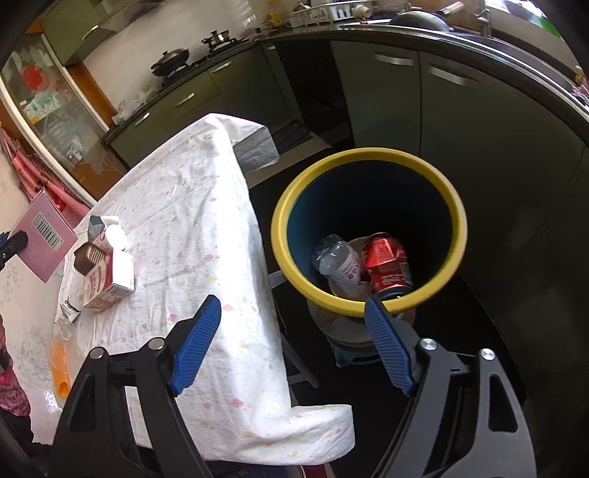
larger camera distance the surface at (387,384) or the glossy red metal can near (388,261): the surface at (387,384)
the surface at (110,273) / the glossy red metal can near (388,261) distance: 38.9 cm
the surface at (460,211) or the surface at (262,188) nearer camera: the surface at (460,211)
